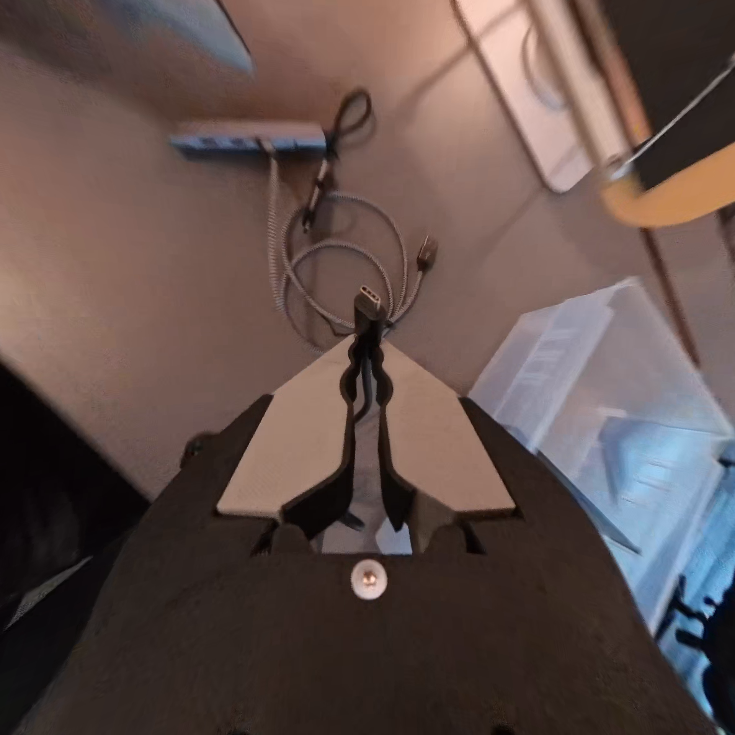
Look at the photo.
Q1. how much farther is the point at (x=427, y=334) compared to the point at (x=41, y=216)
Measure in cm.
A1. 10.1 centimetres

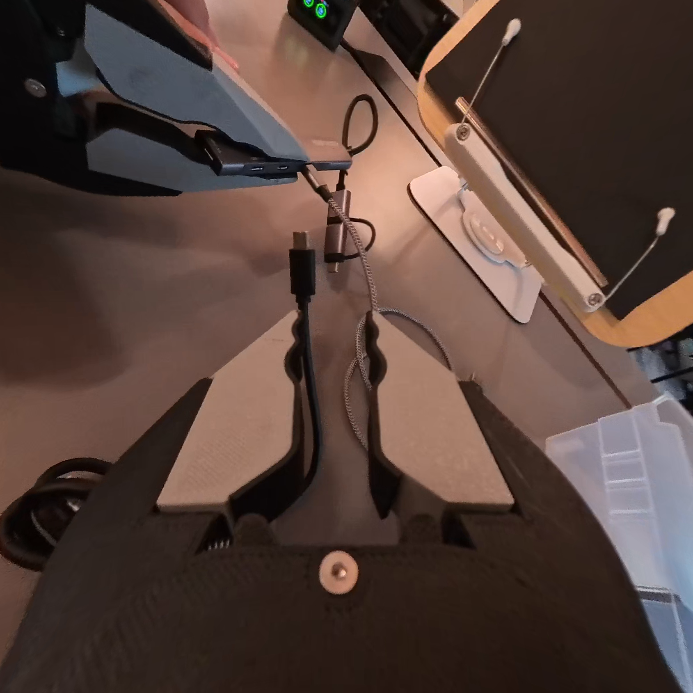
Q2. how much farther is the point at (x=399, y=30) compared to the hub at (x=259, y=168)
Measure in cm.
A2. 161.4 centimetres

